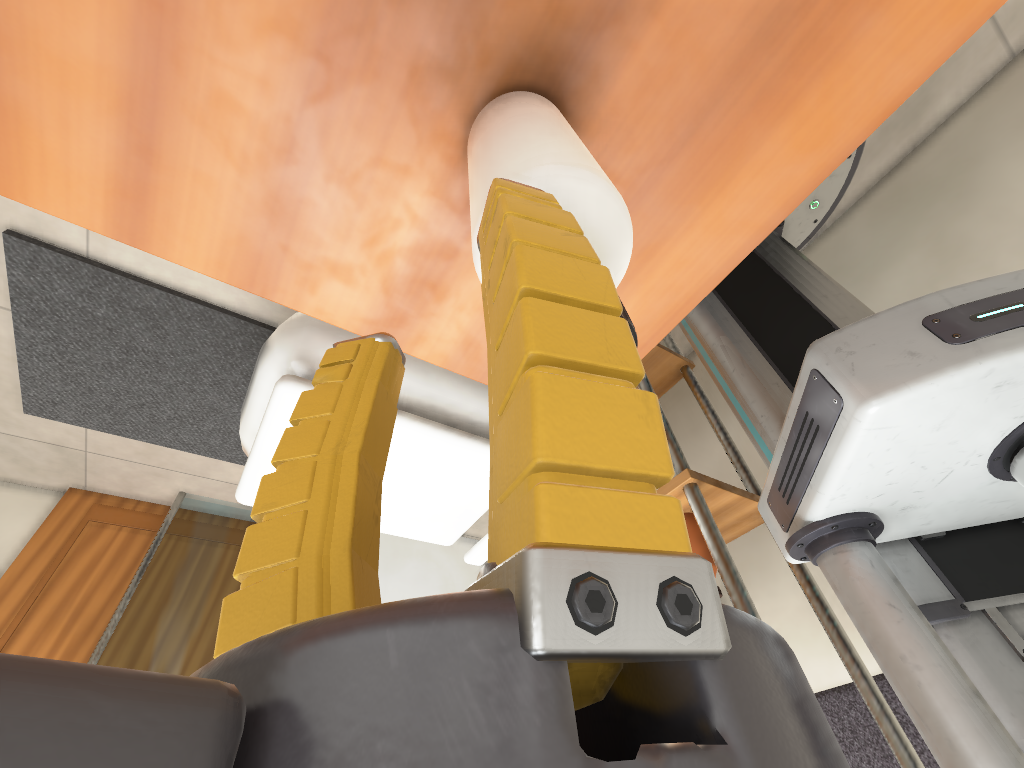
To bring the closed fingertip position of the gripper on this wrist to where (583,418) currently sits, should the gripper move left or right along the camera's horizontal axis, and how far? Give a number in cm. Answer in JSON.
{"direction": "right", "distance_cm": 1.9}

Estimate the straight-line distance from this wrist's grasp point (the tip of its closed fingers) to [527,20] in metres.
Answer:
0.183

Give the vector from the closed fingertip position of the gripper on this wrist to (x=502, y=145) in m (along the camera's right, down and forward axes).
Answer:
(0.007, -0.079, 0.035)

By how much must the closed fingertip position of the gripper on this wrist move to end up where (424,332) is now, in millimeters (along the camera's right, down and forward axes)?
(-57, -24, 200)

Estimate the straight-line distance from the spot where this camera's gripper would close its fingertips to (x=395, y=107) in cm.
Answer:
17.4

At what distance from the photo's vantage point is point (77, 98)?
0.223 meters

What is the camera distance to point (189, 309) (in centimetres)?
121.6

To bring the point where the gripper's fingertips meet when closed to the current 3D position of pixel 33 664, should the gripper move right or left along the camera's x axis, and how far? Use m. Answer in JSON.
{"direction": "left", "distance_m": 0.019}

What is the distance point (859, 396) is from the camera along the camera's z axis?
0.321 metres

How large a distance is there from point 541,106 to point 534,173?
93mm

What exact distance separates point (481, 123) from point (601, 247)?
0.422ft

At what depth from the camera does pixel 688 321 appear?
85.1 centimetres

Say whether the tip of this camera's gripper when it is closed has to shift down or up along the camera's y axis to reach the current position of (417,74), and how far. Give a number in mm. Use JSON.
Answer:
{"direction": "up", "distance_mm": 145}

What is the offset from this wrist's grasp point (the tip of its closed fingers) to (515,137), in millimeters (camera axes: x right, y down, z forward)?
(12, -82, 34)

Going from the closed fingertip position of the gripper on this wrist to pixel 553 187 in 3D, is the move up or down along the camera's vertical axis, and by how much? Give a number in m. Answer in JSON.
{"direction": "up", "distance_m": 0.047}

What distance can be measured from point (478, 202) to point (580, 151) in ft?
0.140

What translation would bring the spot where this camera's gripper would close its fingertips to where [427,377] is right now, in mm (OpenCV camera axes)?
(-174, 1, 821)

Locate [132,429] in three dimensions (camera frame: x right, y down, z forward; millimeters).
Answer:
(-1304, 156, 1507)

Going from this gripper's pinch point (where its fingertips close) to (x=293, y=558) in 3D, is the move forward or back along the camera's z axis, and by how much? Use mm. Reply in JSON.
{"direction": "back", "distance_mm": 53}

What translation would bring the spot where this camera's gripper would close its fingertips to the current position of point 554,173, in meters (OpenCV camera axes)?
(0.025, -0.052, 0.001)
